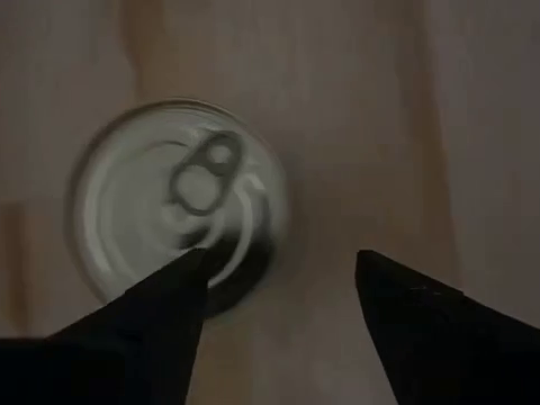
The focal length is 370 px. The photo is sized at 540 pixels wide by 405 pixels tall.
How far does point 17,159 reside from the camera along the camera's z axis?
190mm

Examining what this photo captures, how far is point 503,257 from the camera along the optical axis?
6.46 inches

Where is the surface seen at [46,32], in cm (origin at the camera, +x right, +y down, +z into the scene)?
(-12.0, -9.1, 18.9)

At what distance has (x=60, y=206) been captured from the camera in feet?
0.612

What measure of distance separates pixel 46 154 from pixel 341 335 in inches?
6.95

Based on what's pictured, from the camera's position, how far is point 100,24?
0.186 metres

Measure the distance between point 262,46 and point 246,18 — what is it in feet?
0.054

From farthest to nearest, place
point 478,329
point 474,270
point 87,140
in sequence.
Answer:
point 87,140, point 474,270, point 478,329

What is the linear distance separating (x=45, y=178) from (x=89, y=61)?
6.6 cm

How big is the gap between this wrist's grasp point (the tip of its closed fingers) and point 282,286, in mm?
67

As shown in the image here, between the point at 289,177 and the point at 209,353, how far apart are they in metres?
0.095

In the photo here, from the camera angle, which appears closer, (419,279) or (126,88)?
(419,279)

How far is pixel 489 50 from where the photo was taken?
166 mm

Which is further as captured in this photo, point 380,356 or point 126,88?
point 126,88

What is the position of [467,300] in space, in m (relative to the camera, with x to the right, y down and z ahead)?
(0.040, 0.020, 0.076)

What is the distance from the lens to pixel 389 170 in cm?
17.0

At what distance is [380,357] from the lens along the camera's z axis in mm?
93

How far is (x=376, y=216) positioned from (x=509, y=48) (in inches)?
3.70

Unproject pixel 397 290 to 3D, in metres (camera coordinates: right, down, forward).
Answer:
(0.029, 0.020, 0.083)

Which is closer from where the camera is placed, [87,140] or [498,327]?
[498,327]

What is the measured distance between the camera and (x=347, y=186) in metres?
0.172

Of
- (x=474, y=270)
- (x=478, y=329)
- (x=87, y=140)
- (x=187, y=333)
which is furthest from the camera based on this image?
(x=87, y=140)

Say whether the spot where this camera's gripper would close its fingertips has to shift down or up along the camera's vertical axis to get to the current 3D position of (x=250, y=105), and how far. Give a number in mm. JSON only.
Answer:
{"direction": "up", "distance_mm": 67}

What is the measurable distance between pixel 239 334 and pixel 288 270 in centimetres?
4.0

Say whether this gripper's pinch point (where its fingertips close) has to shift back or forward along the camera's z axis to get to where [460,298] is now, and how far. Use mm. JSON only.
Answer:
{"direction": "back", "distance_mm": 33}

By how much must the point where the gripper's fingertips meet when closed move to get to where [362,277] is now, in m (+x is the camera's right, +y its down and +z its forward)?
(0.021, 0.001, -0.005)

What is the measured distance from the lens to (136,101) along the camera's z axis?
0.600 ft
